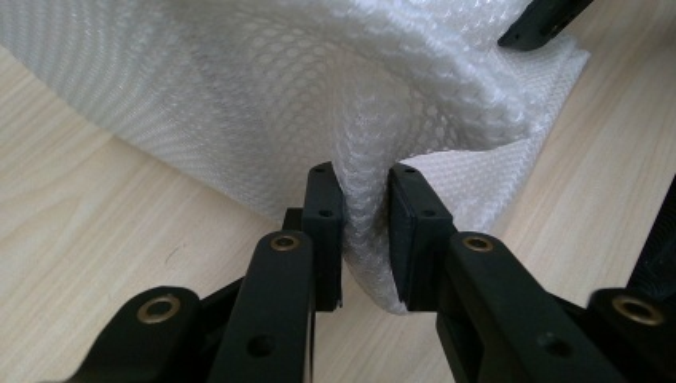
In this picture, how far from the camera is the surface at (169, 195)? Tell me briefly.
=> Somewhere near 0.174 metres.
Between the surface at (428, 249) and the surface at (172, 267), which is nearer the lens? Tell me briefly.
=> The surface at (428, 249) is in front.
Which is the more faraway one, the surface at (627, 179) or the surface at (442, 214)? Tell me briefly.
=> That's the surface at (627, 179).
